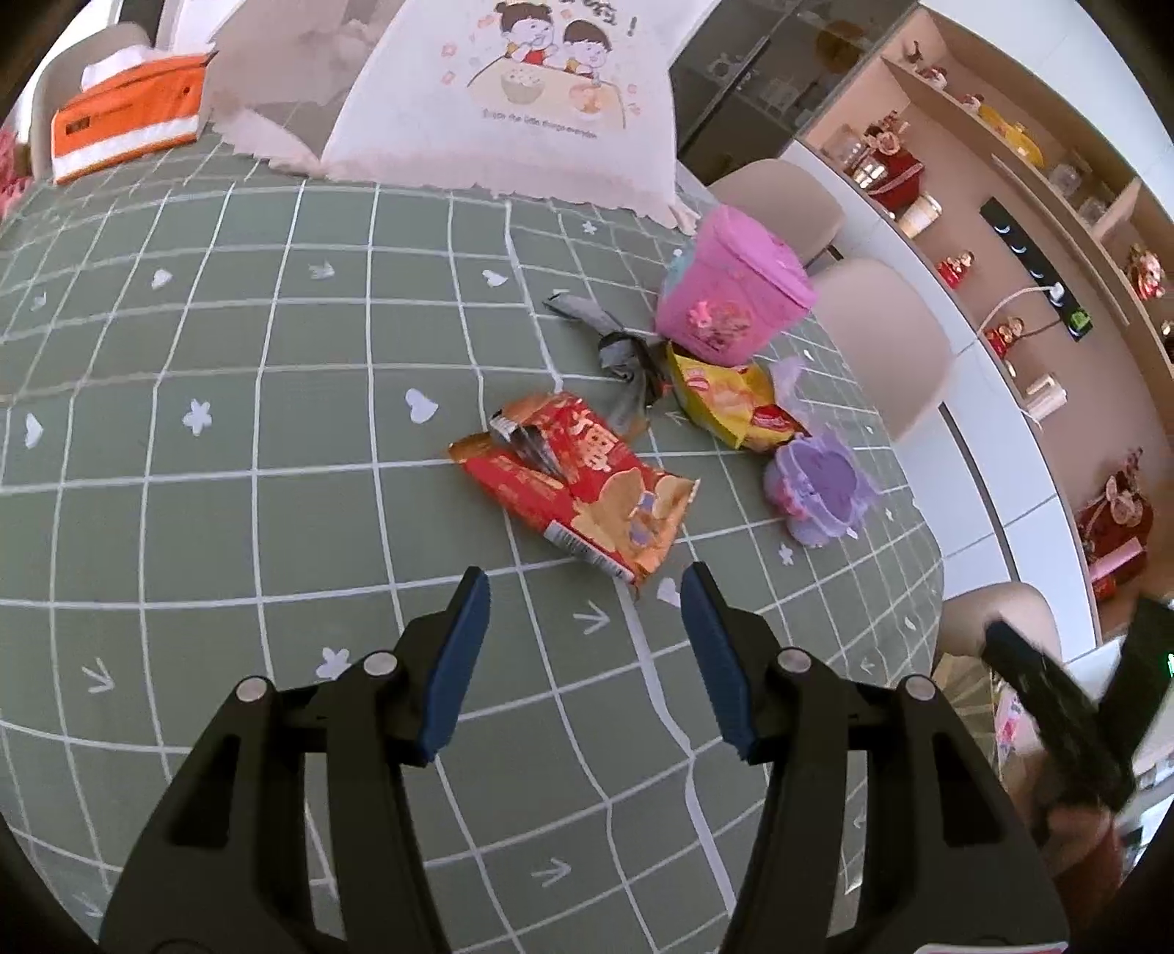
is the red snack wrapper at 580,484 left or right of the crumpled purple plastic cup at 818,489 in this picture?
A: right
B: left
B
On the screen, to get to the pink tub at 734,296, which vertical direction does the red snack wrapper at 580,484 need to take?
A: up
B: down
A
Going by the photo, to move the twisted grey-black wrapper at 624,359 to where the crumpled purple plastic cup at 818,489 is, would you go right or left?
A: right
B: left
A
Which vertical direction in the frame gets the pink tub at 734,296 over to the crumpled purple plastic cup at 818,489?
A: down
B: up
A
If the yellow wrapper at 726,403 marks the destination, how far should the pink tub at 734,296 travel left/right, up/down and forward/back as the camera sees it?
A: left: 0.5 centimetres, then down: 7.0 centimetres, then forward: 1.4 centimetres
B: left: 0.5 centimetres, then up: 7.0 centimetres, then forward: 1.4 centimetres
A
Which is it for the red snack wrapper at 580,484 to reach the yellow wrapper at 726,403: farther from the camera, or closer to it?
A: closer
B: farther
B
